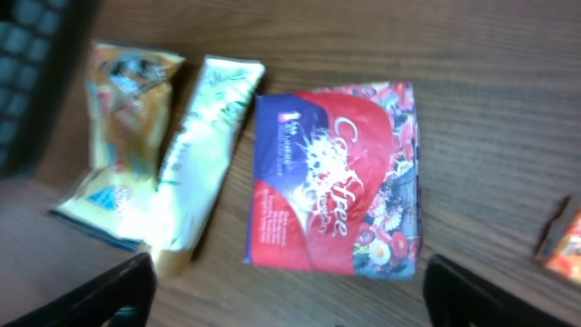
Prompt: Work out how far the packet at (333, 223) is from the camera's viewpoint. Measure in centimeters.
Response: 19.5 centimetres

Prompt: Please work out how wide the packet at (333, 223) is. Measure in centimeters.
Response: 11.2 centimetres

